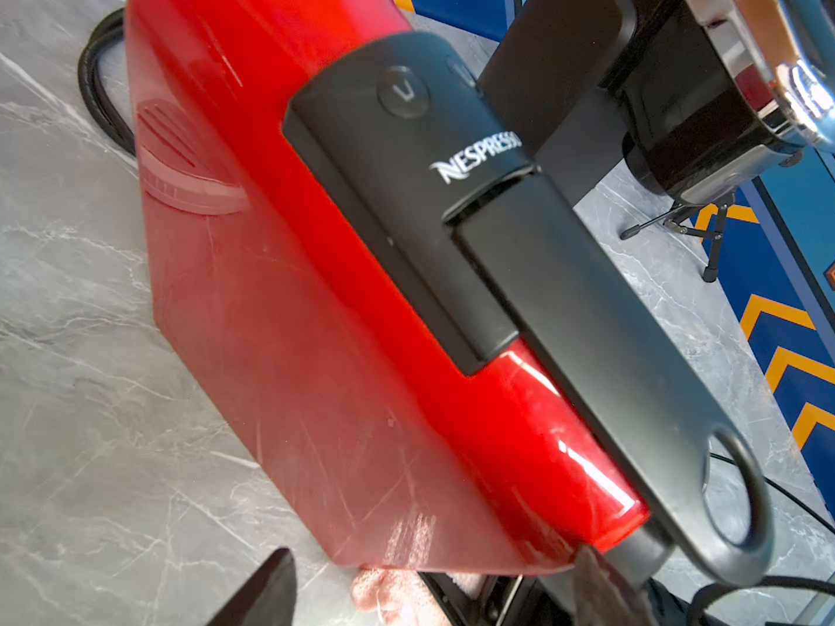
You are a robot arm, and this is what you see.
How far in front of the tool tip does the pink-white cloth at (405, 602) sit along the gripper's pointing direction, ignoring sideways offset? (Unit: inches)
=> 3.3 in or so.
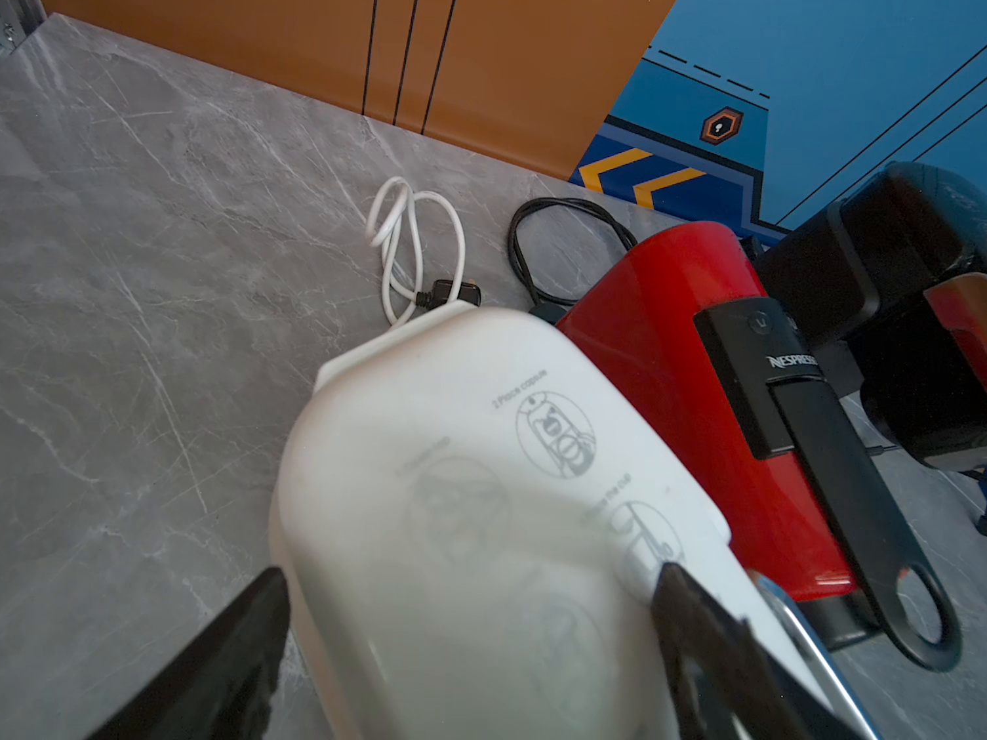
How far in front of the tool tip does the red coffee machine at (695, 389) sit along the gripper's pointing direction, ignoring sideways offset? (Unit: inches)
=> 5.0 in or so.
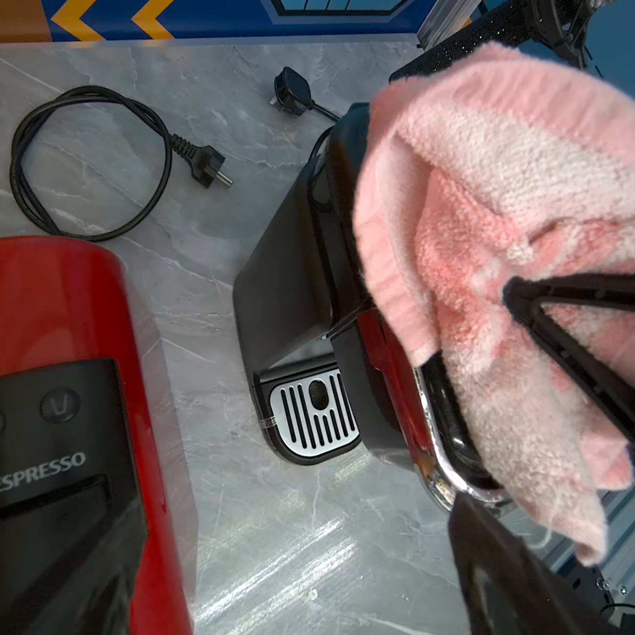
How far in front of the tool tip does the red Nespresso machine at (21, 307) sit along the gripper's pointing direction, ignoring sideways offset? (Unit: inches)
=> 2.6 in or so.
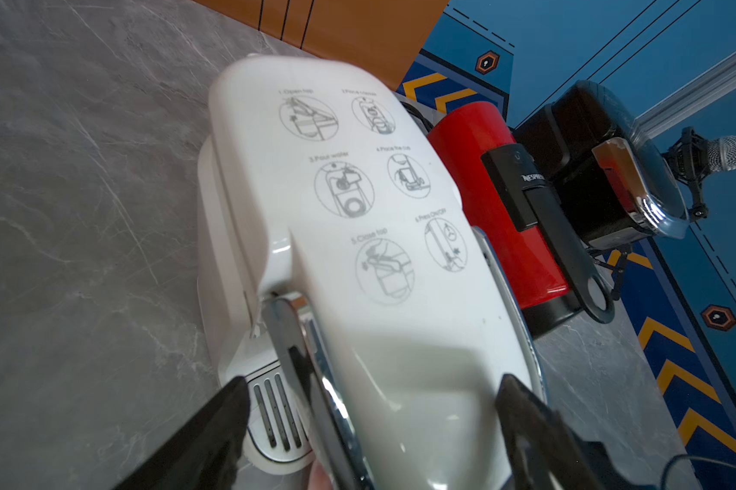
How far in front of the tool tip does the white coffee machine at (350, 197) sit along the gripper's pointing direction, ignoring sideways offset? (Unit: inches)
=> 1.7 in or so.
